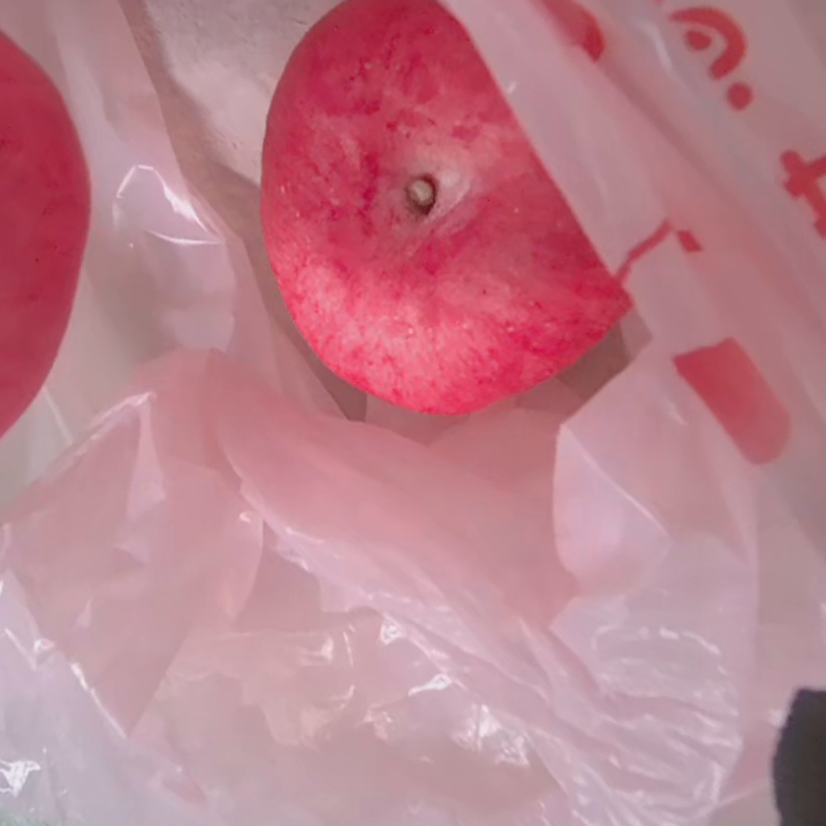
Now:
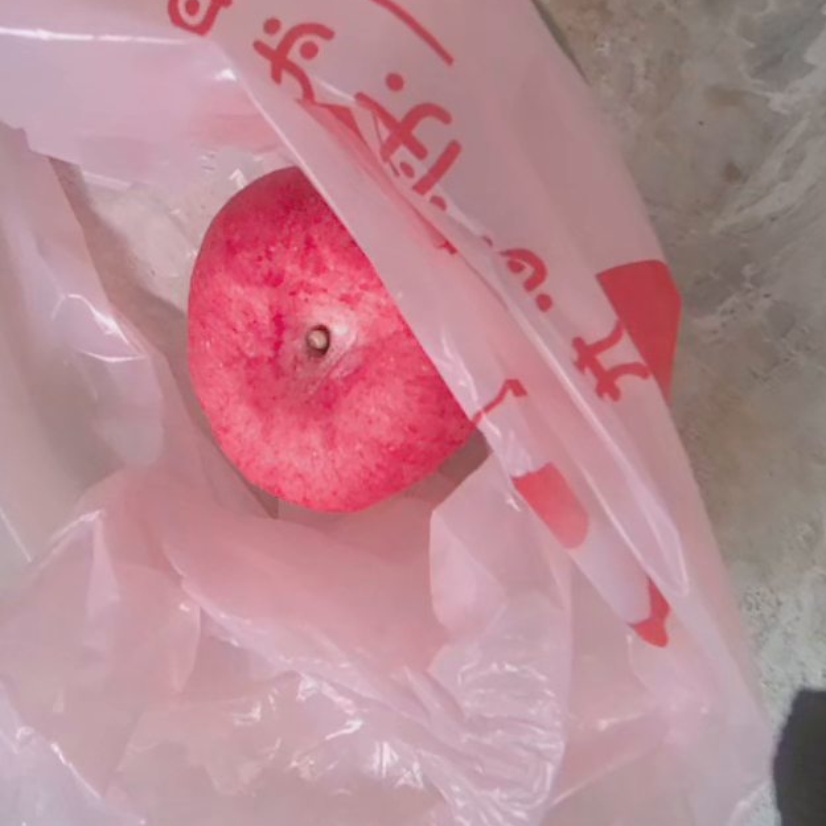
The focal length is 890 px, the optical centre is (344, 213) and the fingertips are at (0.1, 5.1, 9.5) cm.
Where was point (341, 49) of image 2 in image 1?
out of view
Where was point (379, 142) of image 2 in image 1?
out of view
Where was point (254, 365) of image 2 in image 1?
[339, 217]
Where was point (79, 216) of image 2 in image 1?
[155, 78]
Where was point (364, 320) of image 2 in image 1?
[481, 162]
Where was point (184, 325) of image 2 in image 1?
[260, 186]
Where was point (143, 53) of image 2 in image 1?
out of view
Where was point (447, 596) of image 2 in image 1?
[578, 535]
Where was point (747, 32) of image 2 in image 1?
out of view
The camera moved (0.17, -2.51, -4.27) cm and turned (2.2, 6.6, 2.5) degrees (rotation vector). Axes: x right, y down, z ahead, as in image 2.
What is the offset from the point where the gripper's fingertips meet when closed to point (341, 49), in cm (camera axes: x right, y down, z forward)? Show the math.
Same point in image 1: out of view, so can't triangulate
Depth by eye: about 14.1 cm
Right of the camera: about 0.0 cm
Down from the camera: about -2.4 cm
Offset = (right, down, depth) - fingertips = (0.0, -2.4, 14.1) - (0.1, 5.1, 9.5) = (-0.1, -7.5, 4.6) cm
Would the fingertips close on that exact spot? no
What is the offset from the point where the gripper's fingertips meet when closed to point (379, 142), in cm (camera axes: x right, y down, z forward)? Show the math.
Same point in image 1: out of view, so can't triangulate
Depth by eye: about 13.9 cm
Right of the camera = (x - centre x) * depth / focal length = (379 - 344) * 13.9 / 890 = 0.5 cm
Down from the camera = (y - centre y) * depth / focal length = (142 - 213) * 13.9 / 890 = -1.1 cm
Offset = (right, down, depth) - fingertips = (0.5, -1.1, 13.9) - (0.1, 5.1, 9.5) = (0.4, -6.2, 4.4) cm
Would the fingertips close on that exact spot? no
